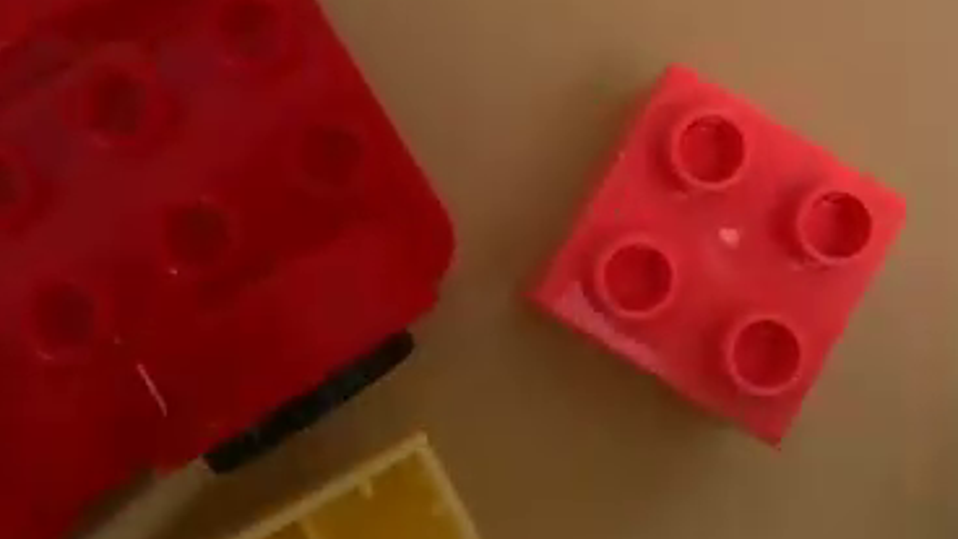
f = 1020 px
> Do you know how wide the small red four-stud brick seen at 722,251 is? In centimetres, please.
3.3 centimeters
